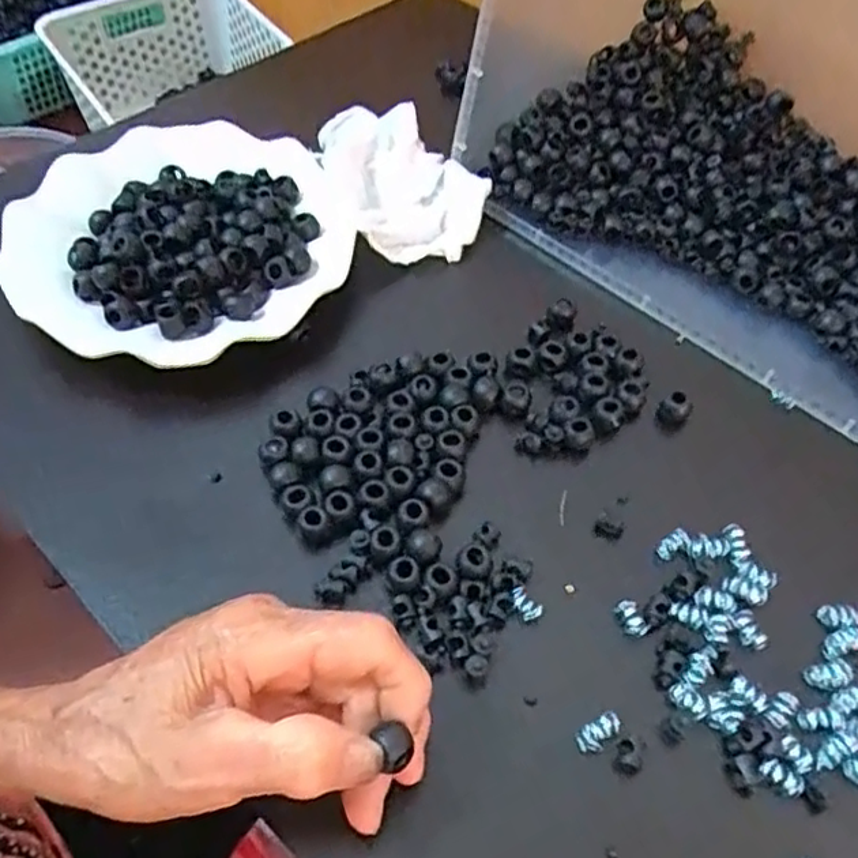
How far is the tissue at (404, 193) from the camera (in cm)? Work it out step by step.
Edge pixels: (327, 121), (462, 254)
True span ≈ 11.2 cm
Span in the image = √((462 − 327)² + (254 − 121)²) = 190 px
Focal length ≈ 770 px
Depth = focal length × true span ÷ span in the image = 770 × 11.2 ÷ 190 = 45.4 cm
